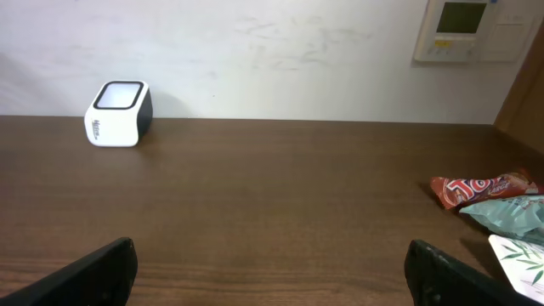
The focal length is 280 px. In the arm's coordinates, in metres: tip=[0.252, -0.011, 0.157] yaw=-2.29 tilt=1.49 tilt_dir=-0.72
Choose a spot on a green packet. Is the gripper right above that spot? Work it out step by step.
Green packet: pixel (510, 211)
Spot straight below the gripper: below the image
Offset right in the image ≈ 0.267 m
Offset up in the image ≈ 0.169 m
Image right, in the arm's axes = (cos(yaw), sin(yaw)) = (cos(-2.29), sin(-2.29)) = (-0.659, -0.752)
Image up, in the arm's axes = (-sin(yaw), cos(yaw)) = (0.752, -0.659)
Move = offset right × image right + offset up × image up = 0.267 × (-0.659, -0.752) + 0.169 × (0.752, -0.659) = (-0.049, -0.312) m
Target = tip + move = (0.252, -0.011) + (-0.049, -0.312) = (0.203, -0.323) m
Distance to move = √((-0.049)² + (-0.312)²) = 0.316 m
Lined up (within 0.02 m)? 0.316 ≥ 0.02, so no
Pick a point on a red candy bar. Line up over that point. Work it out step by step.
Red candy bar: pixel (483, 189)
Spot straight below the gripper: below the image
Offset right in the image ≈ 0.294 m
Offset up in the image ≈ 0.238 m
Image right, in the arm's axes = (cos(yaw), sin(yaw)) = (cos(-2.29), sin(-2.29)) = (-0.659, -0.752)
Image up, in the arm's axes = (-sin(yaw), cos(yaw)) = (0.752, -0.659)
Move = offset right × image right + offset up × image up = 0.294 × (-0.659, -0.752) + 0.238 × (0.752, -0.659) = (-0.015, -0.378) m
Target = tip + move = (0.252, -0.011) + (-0.015, -0.378) = (0.237, -0.389) m
Distance to move = √((-0.015)² + (-0.378)²) = 0.378 m
Already lined up (within 0.02 m)? 0.378 ≥ 0.02, so no
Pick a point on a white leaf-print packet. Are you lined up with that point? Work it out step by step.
White leaf-print packet: pixel (519, 260)
Spot straight below the gripper: below the image
Offset right in the image ≈ 0.254 m
Offset up in the image ≈ 0.124 m
Image right, in the arm's axes = (cos(yaw), sin(yaw)) = (cos(-2.29), sin(-2.29)) = (-0.659, -0.752)
Image up, in the arm's axes = (-sin(yaw), cos(yaw)) = (0.752, -0.659)
Move = offset right × image right + offset up × image up = 0.254 × (-0.659, -0.752) + 0.124 × (0.752, -0.659) = (-0.074, -0.273) m
Target = tip + move = (0.252, -0.011) + (-0.074, -0.273) = (0.178, -0.284) m
Distance to move = √((-0.074)² + (-0.273)²) = 0.283 m
Lined up (within 0.02 m)? 0.283 ≥ 0.02, so no
